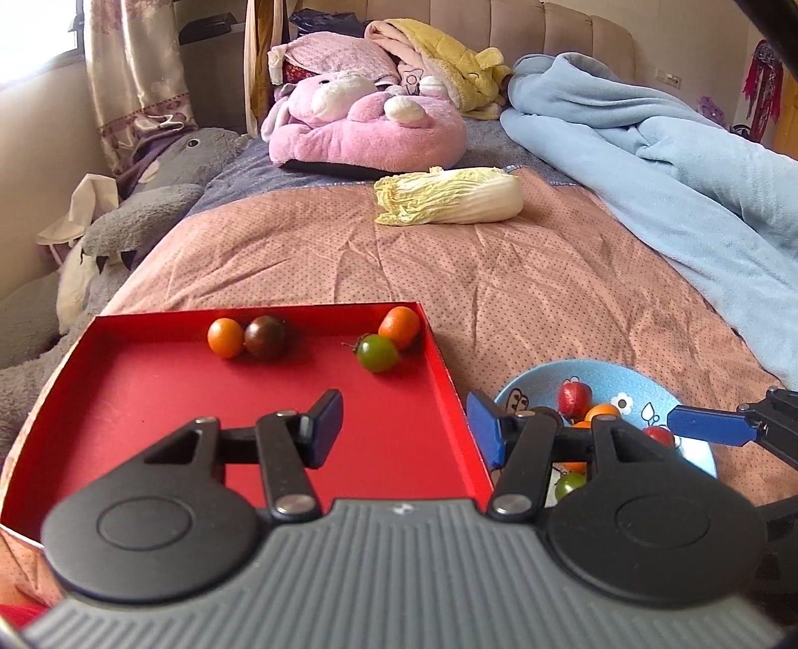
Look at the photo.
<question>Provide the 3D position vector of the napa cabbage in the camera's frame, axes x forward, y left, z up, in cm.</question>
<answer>(48.1, -5.9, 13.9)</answer>
